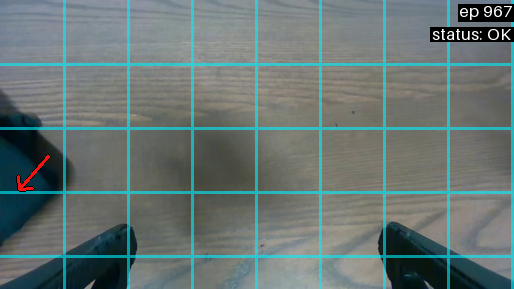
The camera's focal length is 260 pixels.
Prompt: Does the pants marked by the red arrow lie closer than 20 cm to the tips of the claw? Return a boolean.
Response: false

